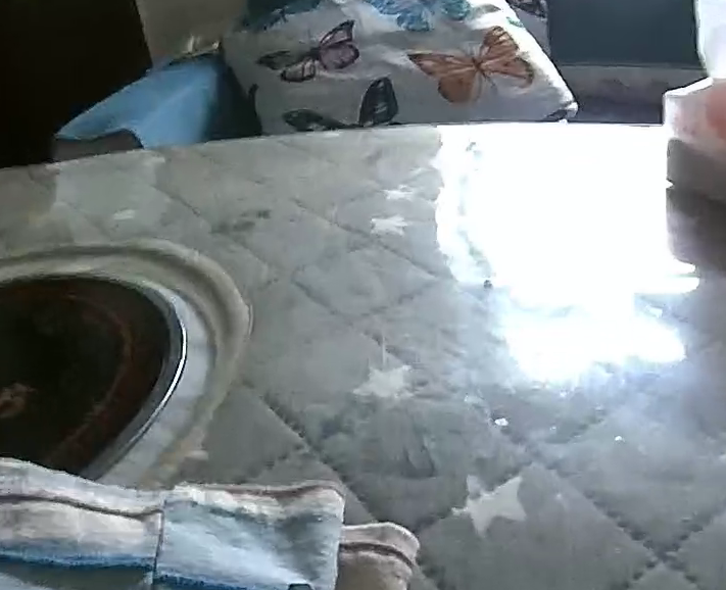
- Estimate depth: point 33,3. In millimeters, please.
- Maybe 2211 millimeters.
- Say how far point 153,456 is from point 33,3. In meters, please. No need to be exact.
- Somewhere around 2.42 meters.
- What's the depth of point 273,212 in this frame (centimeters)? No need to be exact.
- Estimated at 43 centimeters.
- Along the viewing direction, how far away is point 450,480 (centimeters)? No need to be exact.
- Looks like 22 centimeters.
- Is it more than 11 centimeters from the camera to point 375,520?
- Yes.
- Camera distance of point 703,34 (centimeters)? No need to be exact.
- Estimated at 39 centimeters.
